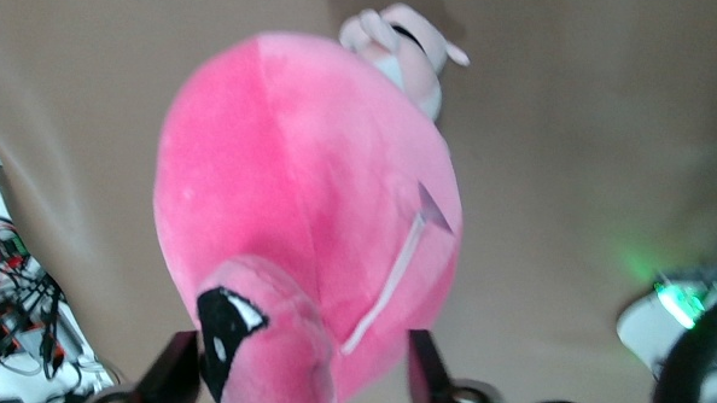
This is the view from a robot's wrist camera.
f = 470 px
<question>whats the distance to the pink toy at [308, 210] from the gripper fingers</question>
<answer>About 53 millimeters straight-line.</answer>
